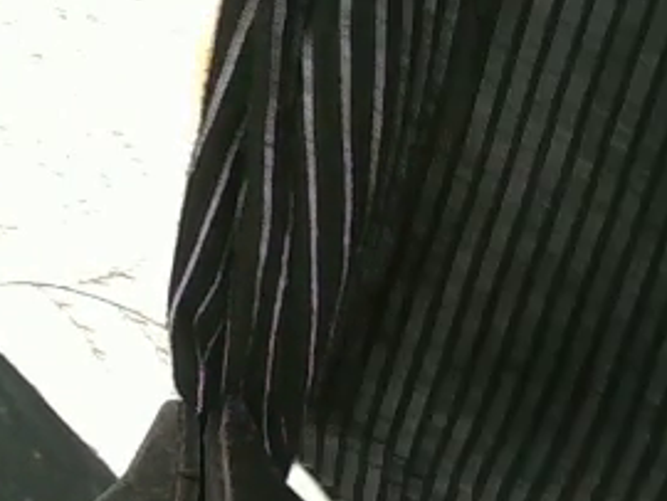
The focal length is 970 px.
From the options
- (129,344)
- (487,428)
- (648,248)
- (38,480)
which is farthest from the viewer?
(38,480)

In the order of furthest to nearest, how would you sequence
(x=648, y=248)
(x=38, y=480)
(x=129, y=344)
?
(x=38, y=480) > (x=129, y=344) > (x=648, y=248)

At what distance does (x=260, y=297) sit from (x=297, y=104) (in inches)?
1.09

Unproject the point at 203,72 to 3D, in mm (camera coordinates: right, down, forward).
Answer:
(-29, -39, 213)

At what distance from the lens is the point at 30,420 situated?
26.6 centimetres

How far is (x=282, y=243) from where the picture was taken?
0.458 feet

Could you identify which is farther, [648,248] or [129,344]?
[129,344]

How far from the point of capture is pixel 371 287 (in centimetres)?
19.2

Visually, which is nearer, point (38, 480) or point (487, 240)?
point (487, 240)

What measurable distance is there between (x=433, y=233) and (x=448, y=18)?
0.039 metres

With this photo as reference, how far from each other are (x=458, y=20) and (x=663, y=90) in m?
0.035

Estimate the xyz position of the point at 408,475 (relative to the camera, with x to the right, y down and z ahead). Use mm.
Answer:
(15, 46, 199)

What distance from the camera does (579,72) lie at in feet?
0.543

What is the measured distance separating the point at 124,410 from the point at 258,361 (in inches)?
4.48

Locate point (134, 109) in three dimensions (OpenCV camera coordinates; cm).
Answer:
(-4.6, -3.3, 22.4)

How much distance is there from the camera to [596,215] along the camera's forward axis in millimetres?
171

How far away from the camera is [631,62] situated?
16.2 cm

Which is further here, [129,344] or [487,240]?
[129,344]

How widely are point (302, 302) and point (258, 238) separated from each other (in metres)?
0.015

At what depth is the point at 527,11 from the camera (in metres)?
0.166

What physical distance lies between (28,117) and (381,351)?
11.2cm

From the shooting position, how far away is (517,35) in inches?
6.60

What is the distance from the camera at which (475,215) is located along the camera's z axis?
180 mm
